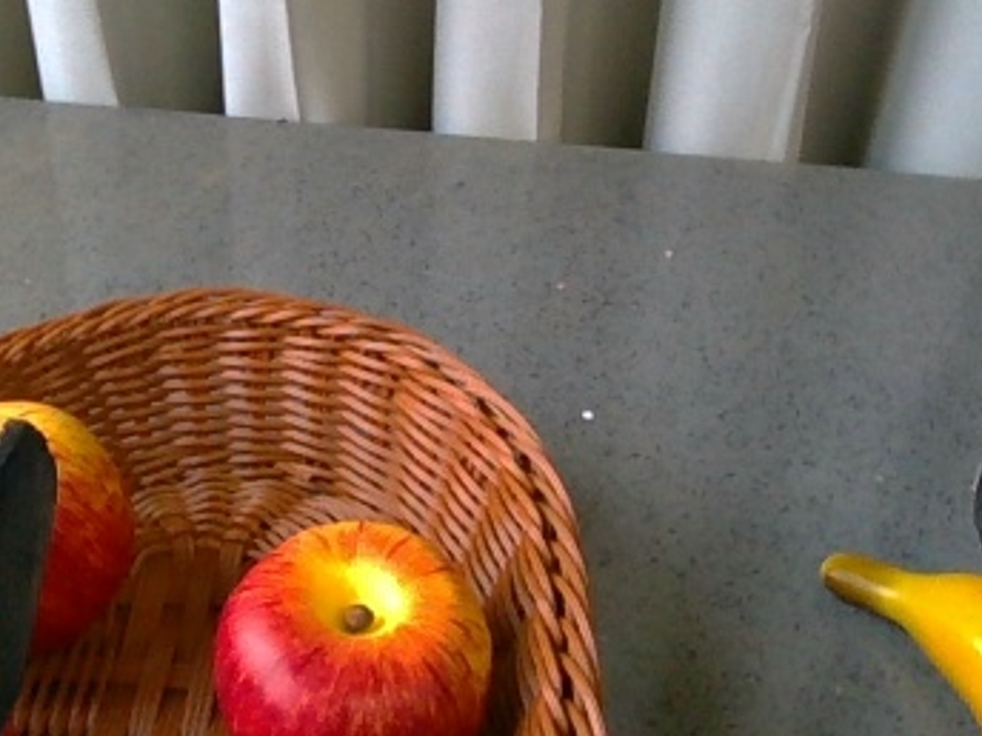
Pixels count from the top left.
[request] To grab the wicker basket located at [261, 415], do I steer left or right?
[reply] left
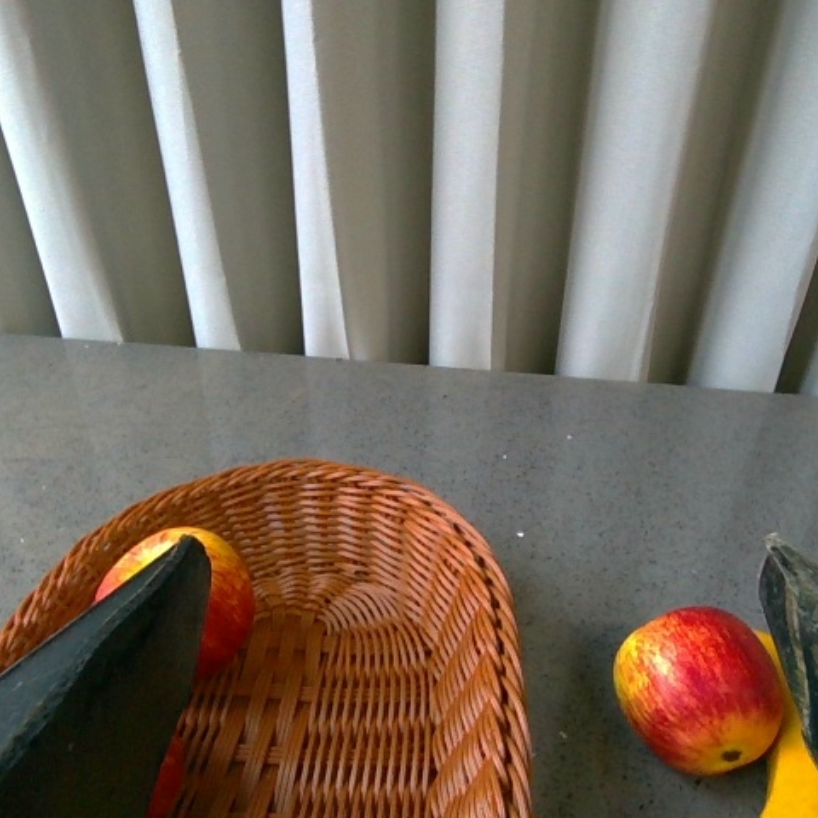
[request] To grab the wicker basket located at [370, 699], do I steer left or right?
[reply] left
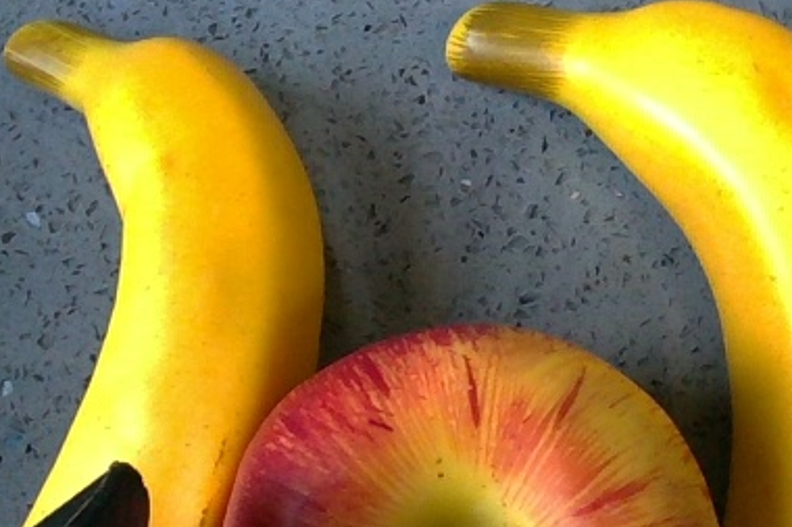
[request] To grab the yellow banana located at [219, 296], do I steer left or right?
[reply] left
